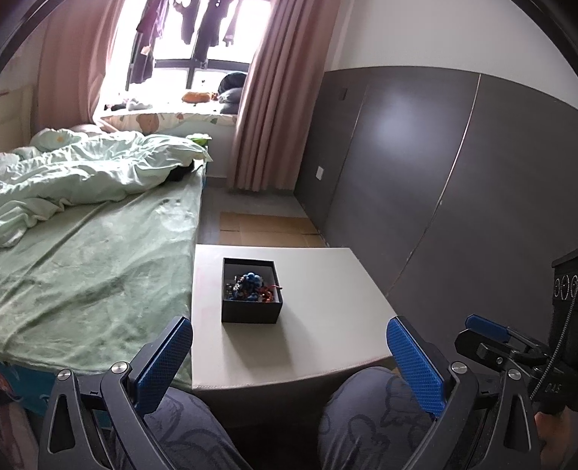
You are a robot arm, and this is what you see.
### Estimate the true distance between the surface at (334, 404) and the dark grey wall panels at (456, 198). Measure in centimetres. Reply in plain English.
I'd say 72.7 cm.

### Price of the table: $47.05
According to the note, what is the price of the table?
$47.05

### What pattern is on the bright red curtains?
The curtains aren't bright red; they are a plain dusty pink.

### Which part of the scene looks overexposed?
The bright window

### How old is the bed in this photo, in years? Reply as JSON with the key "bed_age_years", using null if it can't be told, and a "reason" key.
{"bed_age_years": null, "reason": "The photo can't show how old the bed is."}

